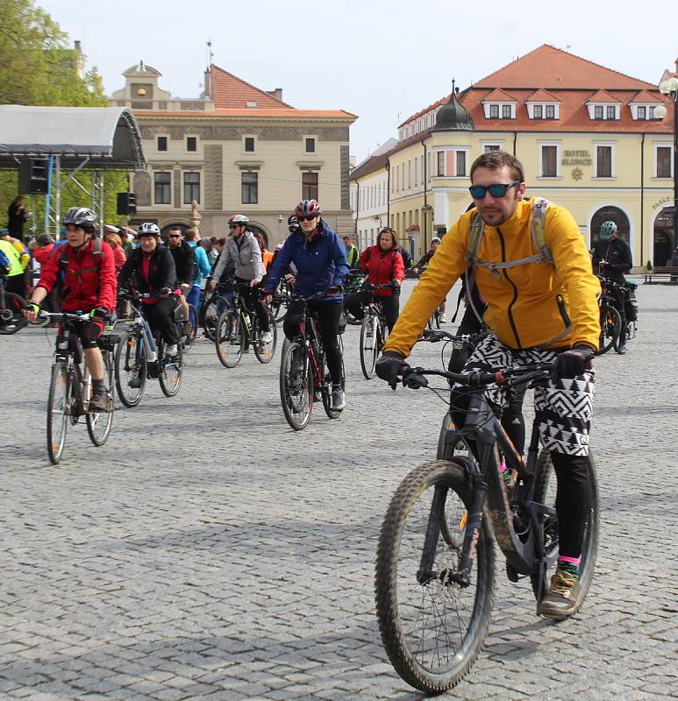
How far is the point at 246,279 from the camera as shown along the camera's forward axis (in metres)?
17.0

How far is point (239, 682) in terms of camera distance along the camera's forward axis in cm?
404

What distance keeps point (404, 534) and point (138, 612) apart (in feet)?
5.00

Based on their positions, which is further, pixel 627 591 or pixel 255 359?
pixel 255 359

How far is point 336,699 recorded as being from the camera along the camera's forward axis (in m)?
3.87

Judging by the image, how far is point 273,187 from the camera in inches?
3145

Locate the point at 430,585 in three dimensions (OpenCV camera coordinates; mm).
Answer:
(293, 757, 3975)

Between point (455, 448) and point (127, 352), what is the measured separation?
791cm

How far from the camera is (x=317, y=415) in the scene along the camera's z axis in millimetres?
11484

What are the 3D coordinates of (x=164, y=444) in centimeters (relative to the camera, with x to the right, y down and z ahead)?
(-134, 72, 949)

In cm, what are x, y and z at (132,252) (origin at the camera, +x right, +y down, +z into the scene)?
(-208, -98, 1243)

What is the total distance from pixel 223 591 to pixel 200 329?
20.1m

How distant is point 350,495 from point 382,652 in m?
2.94

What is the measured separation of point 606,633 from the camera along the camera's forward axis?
4578 millimetres

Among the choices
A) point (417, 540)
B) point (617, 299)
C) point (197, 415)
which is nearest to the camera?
point (417, 540)

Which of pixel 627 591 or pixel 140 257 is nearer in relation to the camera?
pixel 627 591

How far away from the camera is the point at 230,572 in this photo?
5.48 m

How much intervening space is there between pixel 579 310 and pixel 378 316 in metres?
11.0

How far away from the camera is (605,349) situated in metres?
17.4

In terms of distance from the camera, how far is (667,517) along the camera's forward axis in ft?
21.7

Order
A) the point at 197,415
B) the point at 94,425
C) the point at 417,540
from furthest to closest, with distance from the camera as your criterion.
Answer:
the point at 197,415 > the point at 94,425 > the point at 417,540

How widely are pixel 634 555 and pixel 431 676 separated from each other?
219 centimetres

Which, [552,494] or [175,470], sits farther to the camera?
[175,470]
